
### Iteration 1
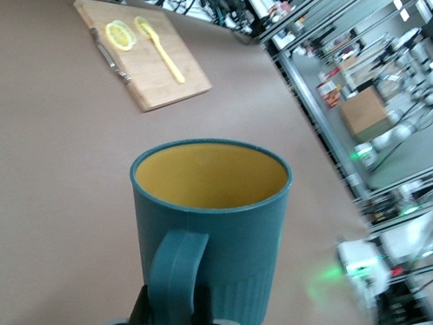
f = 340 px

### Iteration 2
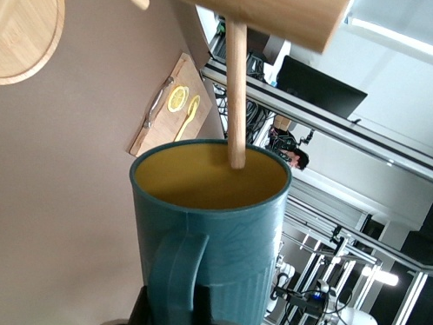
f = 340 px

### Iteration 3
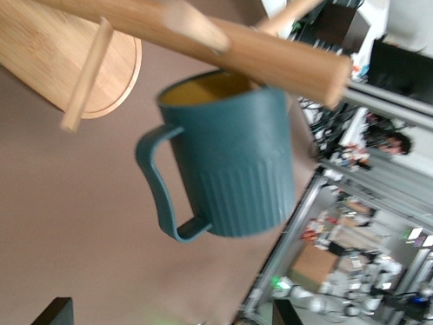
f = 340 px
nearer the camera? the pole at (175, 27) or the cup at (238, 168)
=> Should be the pole.
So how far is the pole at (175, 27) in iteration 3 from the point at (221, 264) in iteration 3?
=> Roughly 117.0 centimetres.
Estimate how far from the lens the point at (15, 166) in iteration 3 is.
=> It's roughly 35.5 centimetres from the lens.
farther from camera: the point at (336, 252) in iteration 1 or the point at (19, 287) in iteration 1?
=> It's the point at (336, 252) in iteration 1.
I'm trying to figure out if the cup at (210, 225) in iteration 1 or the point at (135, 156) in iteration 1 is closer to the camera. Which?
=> The cup at (210, 225) in iteration 1 is nearer the lens.
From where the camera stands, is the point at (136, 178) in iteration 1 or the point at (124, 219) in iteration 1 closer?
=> Should be the point at (136, 178) in iteration 1.
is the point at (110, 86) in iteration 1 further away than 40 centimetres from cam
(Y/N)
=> Y
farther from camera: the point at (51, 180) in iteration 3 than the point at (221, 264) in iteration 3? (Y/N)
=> N
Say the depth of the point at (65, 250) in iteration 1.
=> About 36.9 centimetres.
